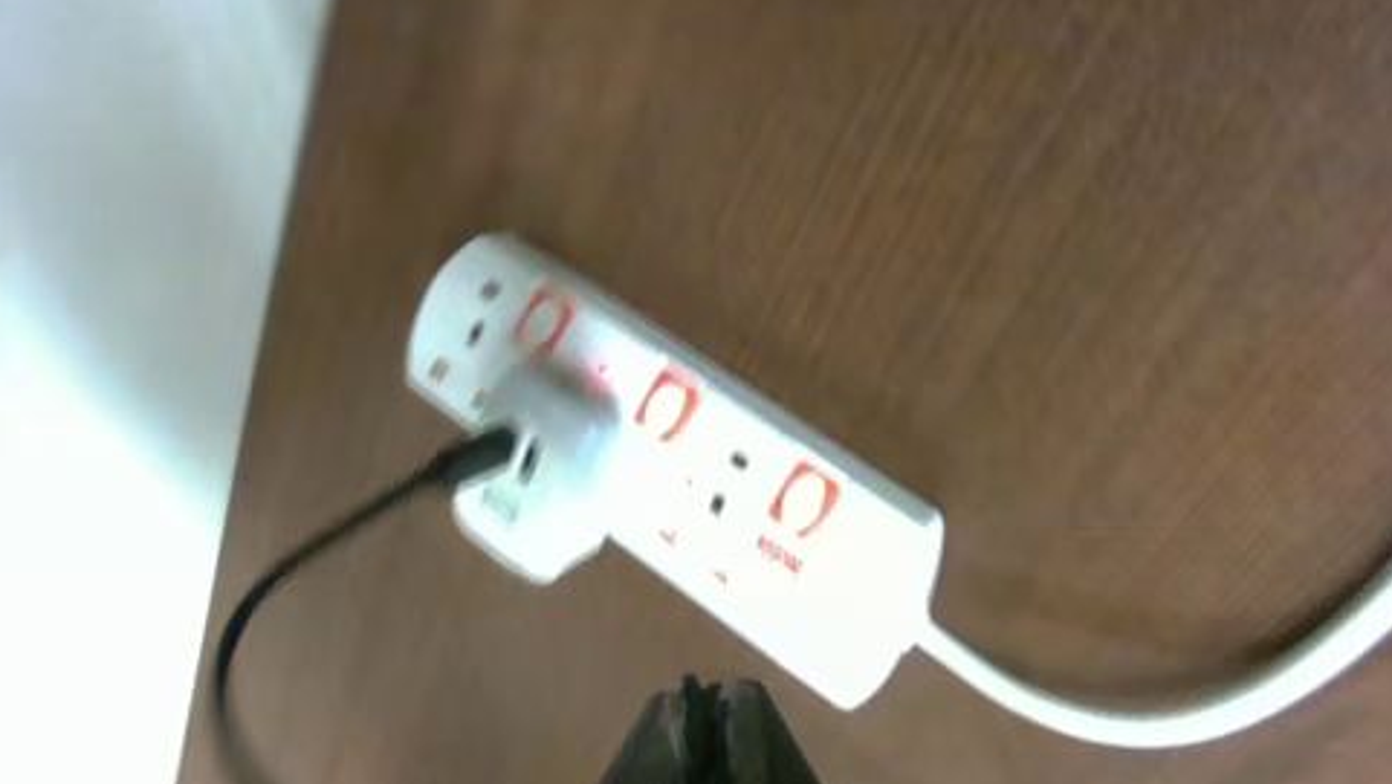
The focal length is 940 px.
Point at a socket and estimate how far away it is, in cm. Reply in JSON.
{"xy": [745, 504], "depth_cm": 29.7}
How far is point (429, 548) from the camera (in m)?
0.413
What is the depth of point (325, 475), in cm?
43.6
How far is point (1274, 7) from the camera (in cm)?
22.3
